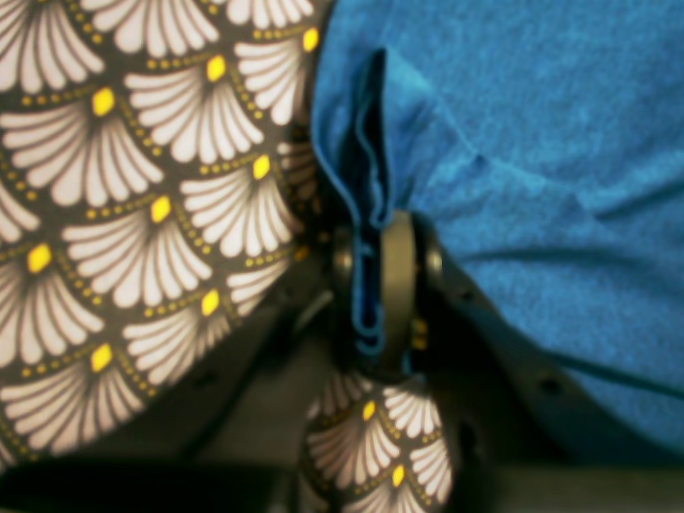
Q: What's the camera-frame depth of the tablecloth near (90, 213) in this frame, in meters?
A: Approx. 0.100 m.
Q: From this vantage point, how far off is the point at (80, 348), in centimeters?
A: Approx. 10.2 cm.
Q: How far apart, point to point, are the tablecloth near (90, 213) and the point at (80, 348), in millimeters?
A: Approx. 34 mm.
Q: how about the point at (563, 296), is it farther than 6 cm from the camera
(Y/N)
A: Y.
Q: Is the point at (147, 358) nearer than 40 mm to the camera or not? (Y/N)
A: N.
